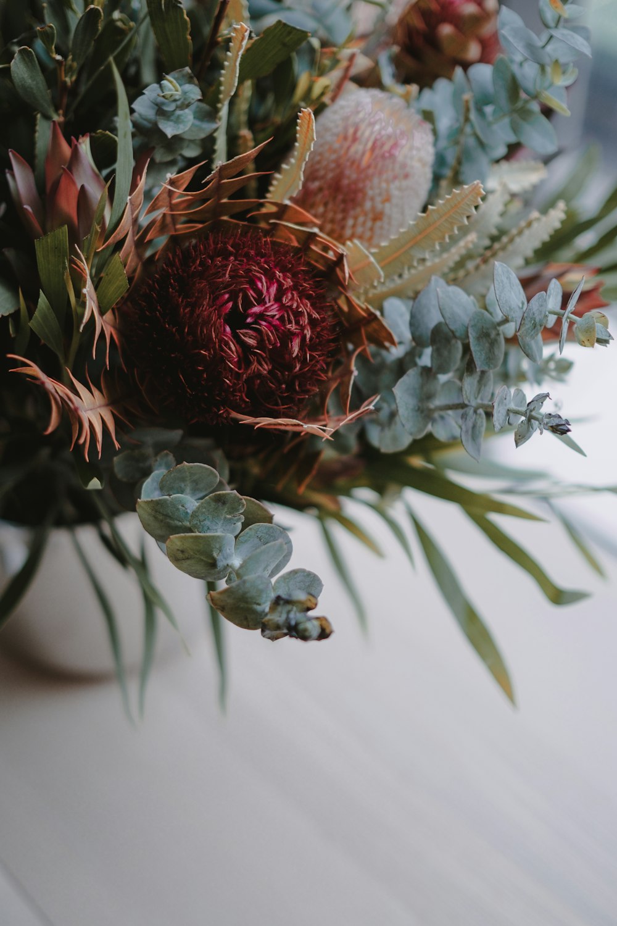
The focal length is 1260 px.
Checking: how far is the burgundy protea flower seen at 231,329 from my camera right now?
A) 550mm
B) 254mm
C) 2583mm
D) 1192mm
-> A) 550mm
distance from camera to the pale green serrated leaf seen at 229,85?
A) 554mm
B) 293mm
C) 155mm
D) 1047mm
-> A) 554mm
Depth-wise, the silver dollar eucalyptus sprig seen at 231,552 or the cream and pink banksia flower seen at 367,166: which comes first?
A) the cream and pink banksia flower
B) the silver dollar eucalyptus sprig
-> B) the silver dollar eucalyptus sprig
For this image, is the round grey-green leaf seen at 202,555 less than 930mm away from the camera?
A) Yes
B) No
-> A) Yes
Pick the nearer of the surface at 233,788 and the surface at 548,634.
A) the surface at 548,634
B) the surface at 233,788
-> B) the surface at 233,788
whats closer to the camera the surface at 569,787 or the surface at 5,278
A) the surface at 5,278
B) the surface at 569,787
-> A) the surface at 5,278
